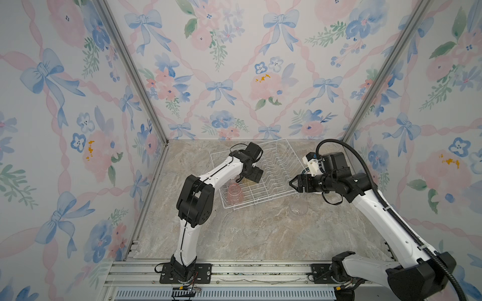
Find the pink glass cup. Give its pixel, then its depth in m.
(235, 196), 0.871 m
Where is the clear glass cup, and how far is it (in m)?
(297, 210), 0.925 m
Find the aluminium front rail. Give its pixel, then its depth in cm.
(229, 282), 74.2 cm
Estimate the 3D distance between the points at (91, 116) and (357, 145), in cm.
133.3
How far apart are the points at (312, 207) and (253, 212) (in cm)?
29.8
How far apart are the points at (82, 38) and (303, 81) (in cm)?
91.6
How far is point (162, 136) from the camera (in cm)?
120.5
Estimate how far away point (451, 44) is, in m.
0.62
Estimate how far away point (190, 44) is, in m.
0.83
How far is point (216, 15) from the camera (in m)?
0.75
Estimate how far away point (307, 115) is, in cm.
112.5
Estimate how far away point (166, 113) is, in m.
1.10
